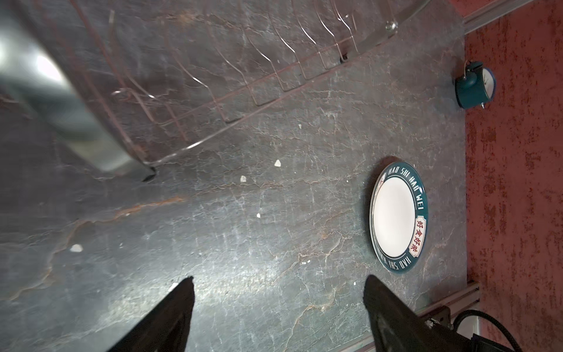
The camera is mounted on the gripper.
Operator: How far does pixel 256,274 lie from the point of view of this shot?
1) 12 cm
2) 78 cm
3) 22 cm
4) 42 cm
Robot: 3)
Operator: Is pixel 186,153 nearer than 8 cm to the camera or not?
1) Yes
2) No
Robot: 2)
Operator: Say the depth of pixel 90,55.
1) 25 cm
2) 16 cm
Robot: 2)
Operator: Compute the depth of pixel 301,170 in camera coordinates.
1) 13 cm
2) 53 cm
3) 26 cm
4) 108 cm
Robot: 3)
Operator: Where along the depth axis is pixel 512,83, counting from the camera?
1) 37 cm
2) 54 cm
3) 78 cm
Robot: 2)
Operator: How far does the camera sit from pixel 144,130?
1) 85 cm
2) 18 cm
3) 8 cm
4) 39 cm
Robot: 2)
